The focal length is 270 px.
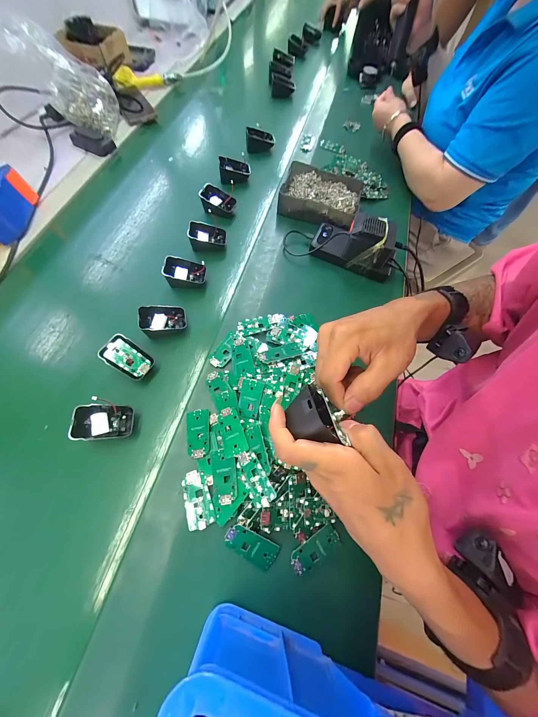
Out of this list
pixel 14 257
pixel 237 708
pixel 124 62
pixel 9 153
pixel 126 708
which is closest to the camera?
pixel 237 708

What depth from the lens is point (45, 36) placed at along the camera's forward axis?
601mm

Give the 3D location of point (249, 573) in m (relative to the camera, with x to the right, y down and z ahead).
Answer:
(-0.022, 0.248, 0.307)

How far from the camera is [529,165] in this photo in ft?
1.833

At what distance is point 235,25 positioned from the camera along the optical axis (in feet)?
3.813

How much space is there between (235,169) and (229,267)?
26.8 centimetres

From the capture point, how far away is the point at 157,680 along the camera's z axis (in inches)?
10.58

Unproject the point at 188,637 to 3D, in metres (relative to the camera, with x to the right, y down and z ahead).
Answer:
(-0.087, 0.300, 0.287)

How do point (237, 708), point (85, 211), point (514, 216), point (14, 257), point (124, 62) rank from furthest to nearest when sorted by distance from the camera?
1. point (514, 216)
2. point (124, 62)
3. point (85, 211)
4. point (14, 257)
5. point (237, 708)

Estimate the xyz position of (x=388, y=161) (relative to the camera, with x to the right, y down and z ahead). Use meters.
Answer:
(0.308, -0.507, 0.685)

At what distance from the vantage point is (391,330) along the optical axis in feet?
0.754

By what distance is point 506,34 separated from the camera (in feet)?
1.599

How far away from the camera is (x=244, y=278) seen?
1.586 feet

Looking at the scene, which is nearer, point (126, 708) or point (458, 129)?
point (126, 708)

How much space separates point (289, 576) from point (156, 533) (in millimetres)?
164

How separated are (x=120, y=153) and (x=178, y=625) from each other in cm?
91.7

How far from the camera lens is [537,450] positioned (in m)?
0.225

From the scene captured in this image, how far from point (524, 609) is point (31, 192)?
930mm

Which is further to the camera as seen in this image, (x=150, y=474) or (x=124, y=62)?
(x=124, y=62)

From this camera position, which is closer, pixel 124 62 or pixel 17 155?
pixel 17 155

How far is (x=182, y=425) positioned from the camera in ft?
1.200

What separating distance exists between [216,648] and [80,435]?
0.887 ft

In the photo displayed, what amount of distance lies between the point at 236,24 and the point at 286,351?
64.85 inches
